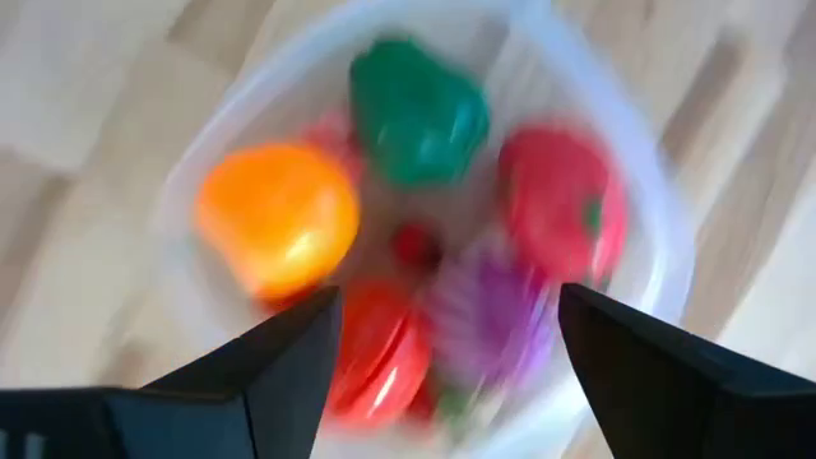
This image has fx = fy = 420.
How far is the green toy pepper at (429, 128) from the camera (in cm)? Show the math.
True size ≈ 5.0 cm
Opposite edges: (351, 82), (472, 153)
Size in the image = √((472 − 351)² + (153 − 82)²) = 140 px
Depth = focal length × true size / size in the image = 420 × 5.0 / 140 = 15.0 cm
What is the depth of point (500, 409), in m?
0.206
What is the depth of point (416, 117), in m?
0.141
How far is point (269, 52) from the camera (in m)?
0.168
